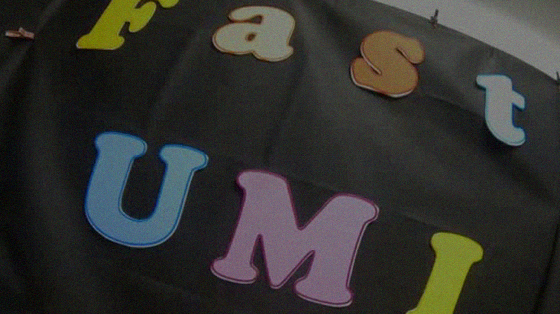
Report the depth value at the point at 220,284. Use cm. approx. 79.8 cm
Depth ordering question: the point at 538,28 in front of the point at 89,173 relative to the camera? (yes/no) no
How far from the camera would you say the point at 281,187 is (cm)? approx. 87.8 cm
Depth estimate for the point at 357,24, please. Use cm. approx. 105.5 cm
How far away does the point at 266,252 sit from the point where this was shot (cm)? approx. 82.7 cm
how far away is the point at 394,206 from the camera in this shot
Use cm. approx. 87.6 cm
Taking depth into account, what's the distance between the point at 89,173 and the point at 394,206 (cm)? approx. 81.9 cm
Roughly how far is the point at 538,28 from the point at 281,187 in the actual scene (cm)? approx. 144.7 cm
